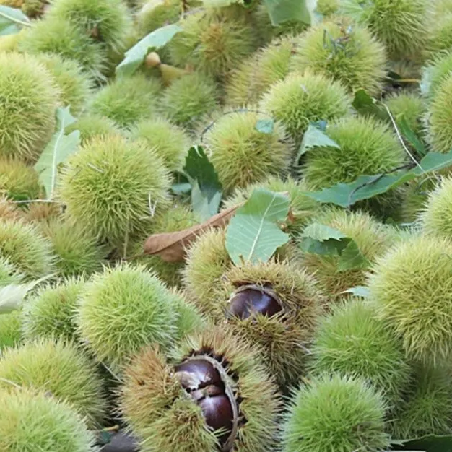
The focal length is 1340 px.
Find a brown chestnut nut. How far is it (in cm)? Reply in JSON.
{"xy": [253, 302], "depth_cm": 65.3}
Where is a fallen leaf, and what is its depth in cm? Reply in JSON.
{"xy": [183, 237], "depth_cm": 73.6}
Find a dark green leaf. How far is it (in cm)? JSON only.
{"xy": [402, 177], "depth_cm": 71.9}
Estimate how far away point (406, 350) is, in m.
0.633
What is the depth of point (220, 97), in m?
0.881
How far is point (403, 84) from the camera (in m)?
0.852
